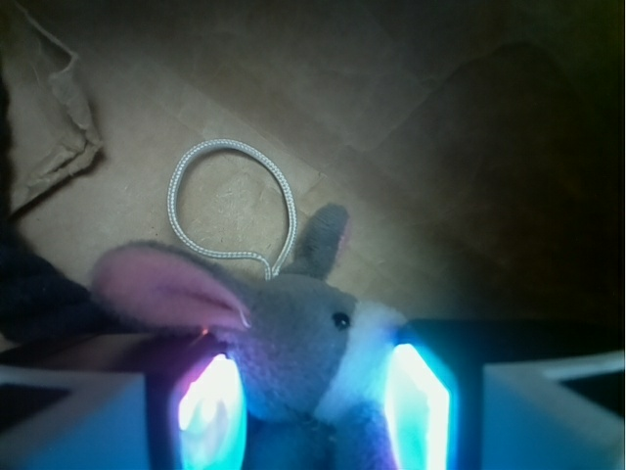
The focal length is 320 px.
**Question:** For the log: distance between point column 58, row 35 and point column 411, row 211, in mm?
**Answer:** roughly 107 millimetres

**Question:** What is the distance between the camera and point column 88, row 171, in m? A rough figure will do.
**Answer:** Roughly 0.08 metres.

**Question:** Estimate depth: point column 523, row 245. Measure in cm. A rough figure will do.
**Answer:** About 8 centimetres.

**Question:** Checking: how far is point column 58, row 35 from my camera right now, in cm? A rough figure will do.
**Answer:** 8 centimetres, roughly.

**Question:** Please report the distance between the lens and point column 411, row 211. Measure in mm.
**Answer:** 87 millimetres, roughly.

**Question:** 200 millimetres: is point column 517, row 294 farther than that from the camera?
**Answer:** no

